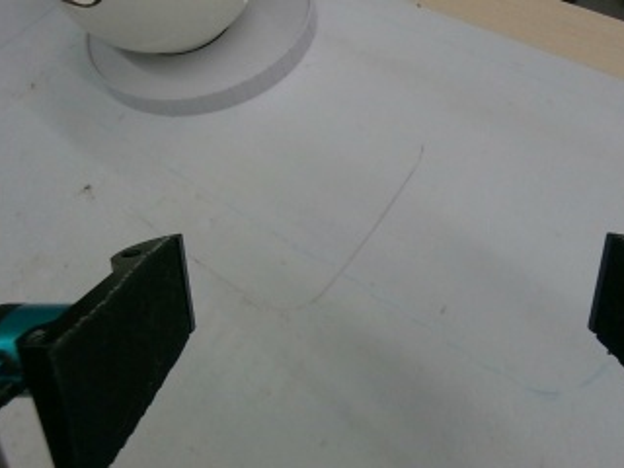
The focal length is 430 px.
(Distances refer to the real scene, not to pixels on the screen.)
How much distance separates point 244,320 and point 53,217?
142 mm

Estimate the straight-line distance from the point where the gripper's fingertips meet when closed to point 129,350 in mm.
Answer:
63

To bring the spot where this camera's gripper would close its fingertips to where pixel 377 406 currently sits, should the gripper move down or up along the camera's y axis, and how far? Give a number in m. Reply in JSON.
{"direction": "down", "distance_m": 0.074}

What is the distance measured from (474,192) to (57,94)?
0.298 metres

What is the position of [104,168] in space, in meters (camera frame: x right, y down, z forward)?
(-0.132, -0.042, 0.281)

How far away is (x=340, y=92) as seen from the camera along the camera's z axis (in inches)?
11.01

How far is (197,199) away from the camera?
260mm

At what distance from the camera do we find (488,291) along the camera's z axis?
21.0cm

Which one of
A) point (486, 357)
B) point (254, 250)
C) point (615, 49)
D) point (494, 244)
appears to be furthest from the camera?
point (615, 49)

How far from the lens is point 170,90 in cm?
28.4

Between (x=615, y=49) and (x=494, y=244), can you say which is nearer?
(x=494, y=244)

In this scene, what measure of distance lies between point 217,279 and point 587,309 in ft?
0.627

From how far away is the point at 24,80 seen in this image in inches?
12.99

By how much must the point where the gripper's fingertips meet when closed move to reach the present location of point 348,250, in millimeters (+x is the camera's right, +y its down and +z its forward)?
(2, 3, 119)

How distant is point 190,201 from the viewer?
260 mm

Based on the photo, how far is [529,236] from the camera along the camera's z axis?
0.713 ft

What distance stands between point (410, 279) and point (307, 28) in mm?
194

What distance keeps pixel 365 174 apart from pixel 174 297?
0.179m

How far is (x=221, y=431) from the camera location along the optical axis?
202 millimetres

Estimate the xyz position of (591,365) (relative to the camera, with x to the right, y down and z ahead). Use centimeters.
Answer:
(13.1, 6.2, 18.8)

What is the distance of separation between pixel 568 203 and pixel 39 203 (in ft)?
1.031

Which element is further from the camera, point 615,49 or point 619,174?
point 615,49

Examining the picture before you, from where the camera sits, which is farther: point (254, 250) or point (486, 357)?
point (254, 250)

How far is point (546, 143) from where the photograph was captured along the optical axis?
23.9cm

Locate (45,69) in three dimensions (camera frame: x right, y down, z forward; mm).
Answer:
(-199, -124, 332)

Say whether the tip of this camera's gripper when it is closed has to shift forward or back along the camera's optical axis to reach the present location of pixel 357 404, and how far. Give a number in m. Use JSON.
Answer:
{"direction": "forward", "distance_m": 0.086}

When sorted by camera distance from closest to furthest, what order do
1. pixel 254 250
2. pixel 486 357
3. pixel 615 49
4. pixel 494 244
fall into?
pixel 486 357
pixel 494 244
pixel 254 250
pixel 615 49
